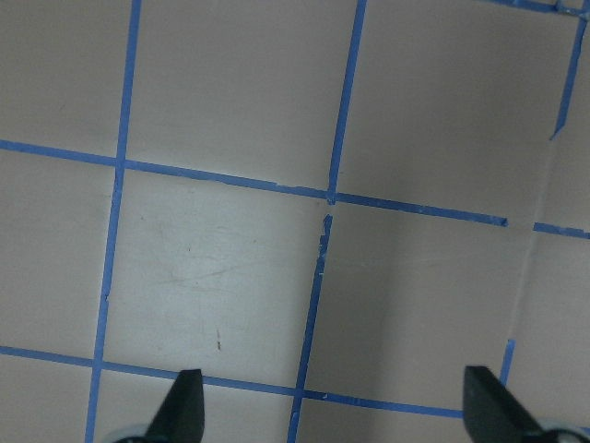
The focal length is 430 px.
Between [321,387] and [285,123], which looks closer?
[285,123]

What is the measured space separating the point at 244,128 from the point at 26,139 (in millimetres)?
243

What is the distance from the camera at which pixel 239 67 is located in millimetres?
467

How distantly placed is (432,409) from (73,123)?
1.743ft

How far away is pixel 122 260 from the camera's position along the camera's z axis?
49.0 centimetres

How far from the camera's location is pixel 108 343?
50.2 cm

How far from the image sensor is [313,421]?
51.5cm

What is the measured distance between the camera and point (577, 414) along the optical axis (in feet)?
1.70

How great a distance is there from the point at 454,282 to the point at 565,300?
0.444 ft

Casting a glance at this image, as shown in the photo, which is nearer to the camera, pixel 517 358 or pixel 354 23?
pixel 354 23

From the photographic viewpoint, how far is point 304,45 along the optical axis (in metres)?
0.47

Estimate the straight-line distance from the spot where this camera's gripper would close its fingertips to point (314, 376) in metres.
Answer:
0.37

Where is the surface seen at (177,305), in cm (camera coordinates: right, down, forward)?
(-13.9, 9.6, 49.7)

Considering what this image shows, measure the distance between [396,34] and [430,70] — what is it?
0.175ft

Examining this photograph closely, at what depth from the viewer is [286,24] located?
1.516ft

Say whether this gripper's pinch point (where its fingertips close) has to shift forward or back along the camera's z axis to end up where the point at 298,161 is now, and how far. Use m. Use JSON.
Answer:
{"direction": "forward", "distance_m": 0.319}

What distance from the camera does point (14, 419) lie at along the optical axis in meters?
0.51

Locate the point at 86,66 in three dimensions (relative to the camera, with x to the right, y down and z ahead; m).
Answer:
(-0.230, -0.170, 0.464)

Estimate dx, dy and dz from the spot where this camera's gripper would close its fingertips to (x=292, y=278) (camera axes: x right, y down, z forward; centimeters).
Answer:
(-1.8, 0.6, 33.4)

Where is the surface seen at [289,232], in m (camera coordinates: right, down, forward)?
(-0.010, 0.010, 0.488)

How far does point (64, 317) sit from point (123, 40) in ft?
1.05

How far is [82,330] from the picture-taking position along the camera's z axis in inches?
19.66

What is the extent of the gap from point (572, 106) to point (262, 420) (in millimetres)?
508

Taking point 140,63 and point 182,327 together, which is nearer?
point 140,63

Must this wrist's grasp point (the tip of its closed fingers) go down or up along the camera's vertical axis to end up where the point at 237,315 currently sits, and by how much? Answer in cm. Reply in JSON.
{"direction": "down", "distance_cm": 5.0}
